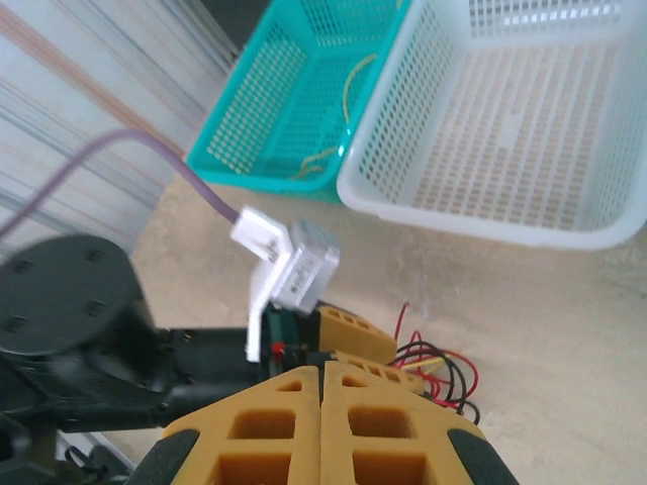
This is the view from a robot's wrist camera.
Q: distance camera the spot at x=264, y=167
Answer in millimeters. Reply in plain English.
A: About 636 millimetres from the camera.
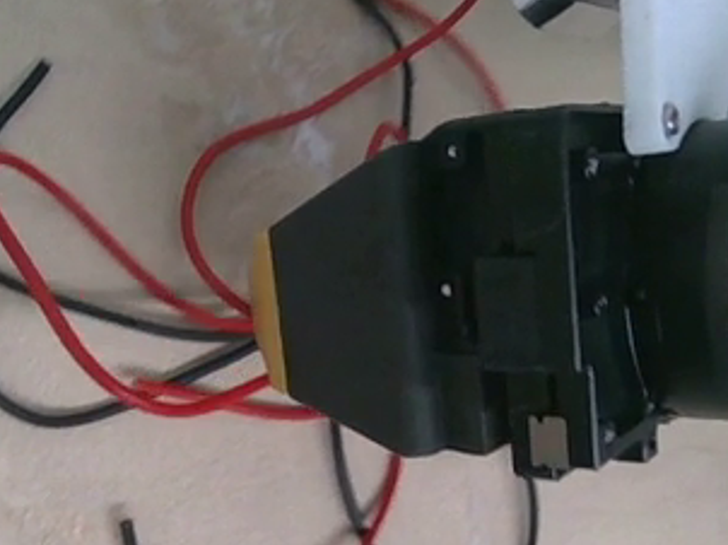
Q: distance camera the spot at x=659, y=8
Answer in millimeters. Reply in plain English.
A: About 169 millimetres from the camera.
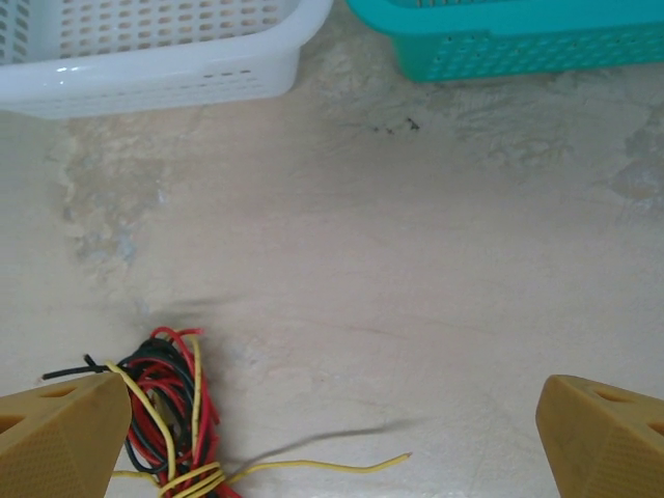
Q: distance camera the spot at x=306, y=36
Answer in millimeters. Reply in plain English.
A: About 180 millimetres from the camera.
